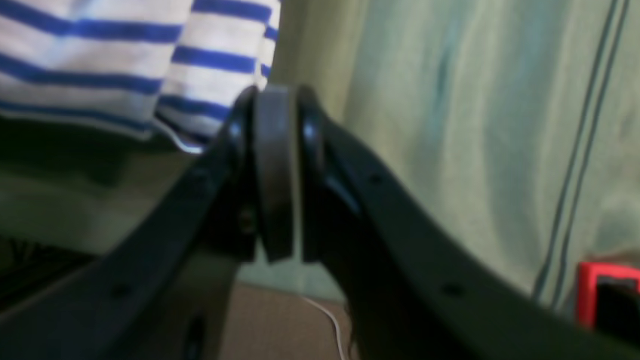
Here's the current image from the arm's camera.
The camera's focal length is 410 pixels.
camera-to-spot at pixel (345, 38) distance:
18.9 centimetres
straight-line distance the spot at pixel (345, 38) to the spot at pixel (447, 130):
6.5 centimetres
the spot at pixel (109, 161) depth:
17.2 centimetres
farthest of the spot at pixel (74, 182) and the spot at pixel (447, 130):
the spot at pixel (447, 130)
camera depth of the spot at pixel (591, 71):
21.2 centimetres
